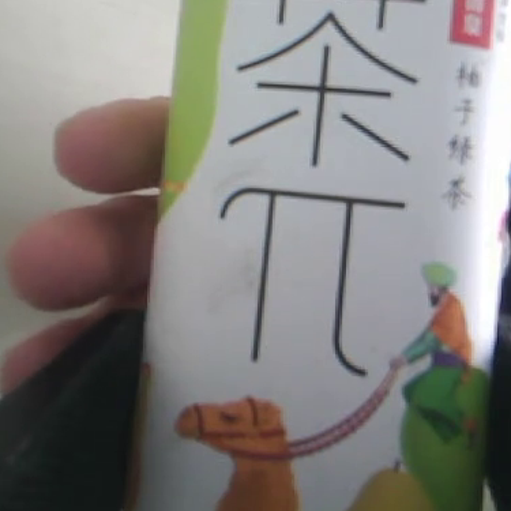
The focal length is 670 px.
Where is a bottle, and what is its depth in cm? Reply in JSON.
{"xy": [333, 245], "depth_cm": 9.5}
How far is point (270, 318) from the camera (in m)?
0.095
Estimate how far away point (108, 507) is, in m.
0.099
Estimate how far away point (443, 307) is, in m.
0.096
